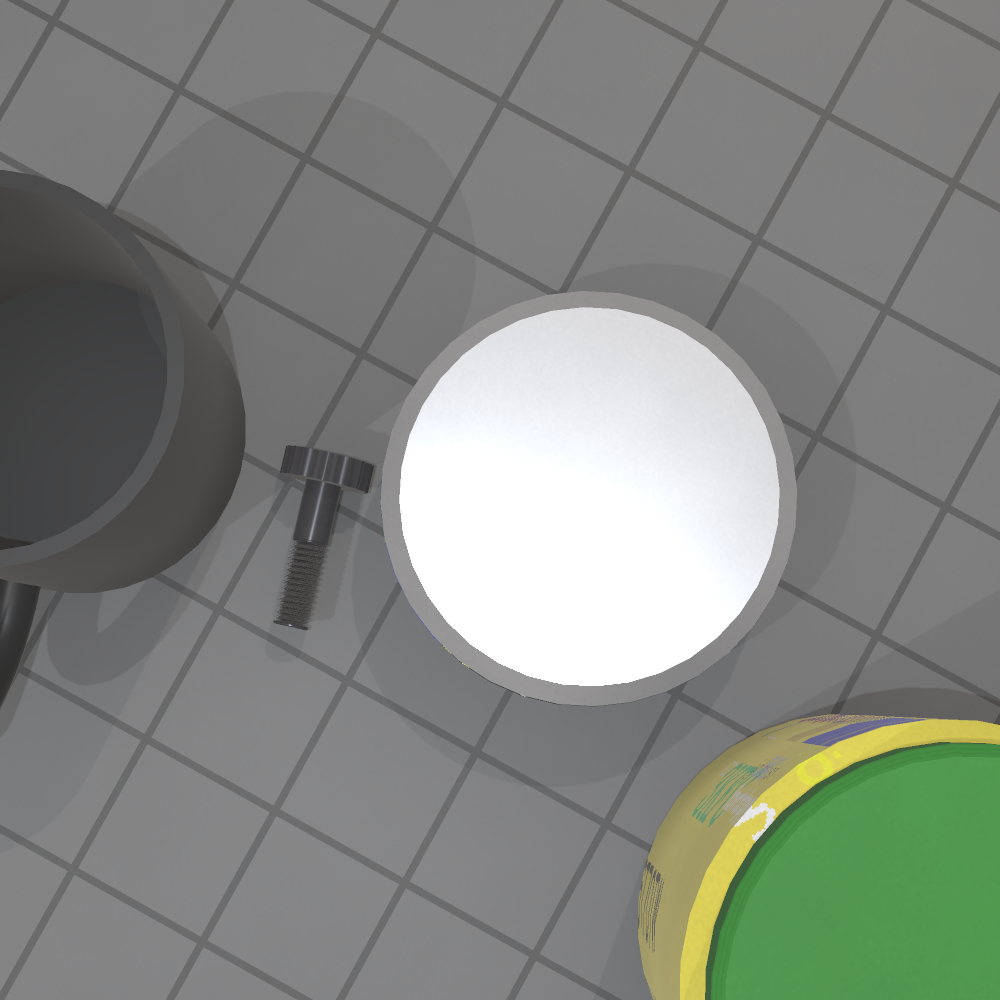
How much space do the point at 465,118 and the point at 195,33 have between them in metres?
0.062

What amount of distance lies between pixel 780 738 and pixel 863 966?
0.100 m

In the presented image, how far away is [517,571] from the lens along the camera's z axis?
49.6 centimetres

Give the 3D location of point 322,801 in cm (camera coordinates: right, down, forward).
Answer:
(-3.8, 6.5, 52.8)

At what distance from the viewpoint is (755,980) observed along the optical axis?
37.5 cm

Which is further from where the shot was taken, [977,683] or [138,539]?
[977,683]

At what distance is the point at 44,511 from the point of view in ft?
1.735

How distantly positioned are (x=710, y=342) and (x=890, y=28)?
9.2 centimetres

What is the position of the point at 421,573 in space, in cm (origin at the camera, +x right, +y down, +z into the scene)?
(-1.6, 1.5, 49.6)

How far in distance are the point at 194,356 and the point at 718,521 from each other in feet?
0.379

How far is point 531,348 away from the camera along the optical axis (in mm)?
500

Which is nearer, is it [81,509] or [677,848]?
[677,848]

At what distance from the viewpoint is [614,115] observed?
540 mm

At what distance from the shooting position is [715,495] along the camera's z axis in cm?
49.8

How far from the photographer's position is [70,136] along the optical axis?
21.24 inches

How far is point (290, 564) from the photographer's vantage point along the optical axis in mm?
532

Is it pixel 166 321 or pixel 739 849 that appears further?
pixel 166 321
